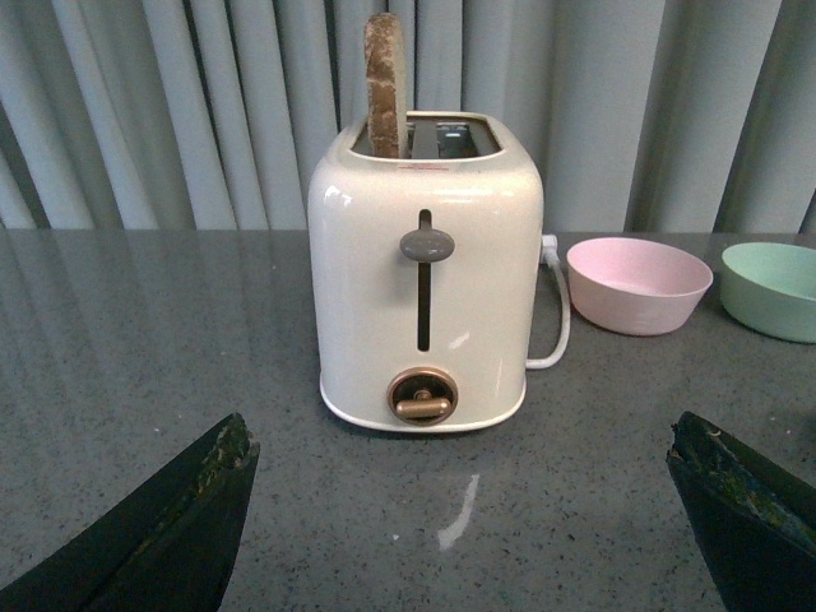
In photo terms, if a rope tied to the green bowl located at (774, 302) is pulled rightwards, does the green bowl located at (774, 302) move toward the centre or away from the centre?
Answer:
Away from the centre.
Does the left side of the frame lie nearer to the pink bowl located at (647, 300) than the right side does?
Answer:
No.
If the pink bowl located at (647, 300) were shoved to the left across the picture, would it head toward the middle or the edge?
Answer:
The middle.
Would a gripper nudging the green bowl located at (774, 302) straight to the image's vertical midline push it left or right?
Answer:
Left.
